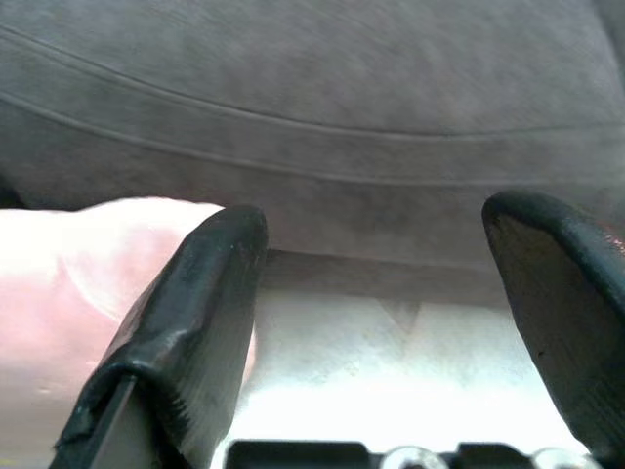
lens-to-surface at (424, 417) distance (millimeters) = 543
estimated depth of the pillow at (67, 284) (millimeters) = 265
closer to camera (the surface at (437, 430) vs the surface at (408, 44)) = surface at (408, 44)
